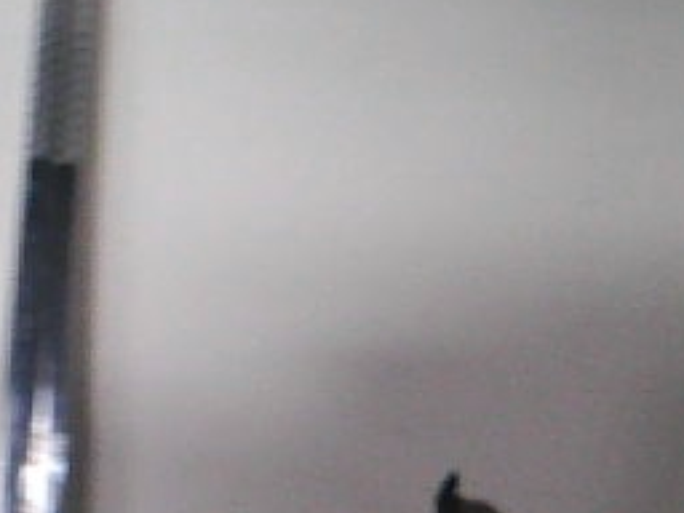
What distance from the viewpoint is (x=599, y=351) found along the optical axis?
0.168 metres

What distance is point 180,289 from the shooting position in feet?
0.561

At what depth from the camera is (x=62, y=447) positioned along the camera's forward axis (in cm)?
17.1

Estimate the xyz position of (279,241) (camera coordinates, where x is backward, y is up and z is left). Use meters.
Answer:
(-0.170, 0.002, 0.008)

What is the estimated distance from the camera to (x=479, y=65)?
169mm

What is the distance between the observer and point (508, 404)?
6.64 inches

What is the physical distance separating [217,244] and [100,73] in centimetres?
2.8

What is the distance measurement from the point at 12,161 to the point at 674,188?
85mm

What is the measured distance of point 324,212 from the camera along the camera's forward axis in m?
0.170

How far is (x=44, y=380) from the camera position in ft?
0.559

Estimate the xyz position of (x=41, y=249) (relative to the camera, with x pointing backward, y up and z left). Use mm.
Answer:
(-170, 1, 39)

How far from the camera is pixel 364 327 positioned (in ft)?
0.556

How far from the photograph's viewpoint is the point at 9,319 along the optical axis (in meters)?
0.171

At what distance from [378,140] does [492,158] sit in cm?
1.5

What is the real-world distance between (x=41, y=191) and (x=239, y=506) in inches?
1.91

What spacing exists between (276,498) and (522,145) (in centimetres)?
5.5

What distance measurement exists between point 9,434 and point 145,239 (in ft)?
0.104

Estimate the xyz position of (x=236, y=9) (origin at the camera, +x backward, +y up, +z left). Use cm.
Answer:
(-17.0, 3.2, 1.4)
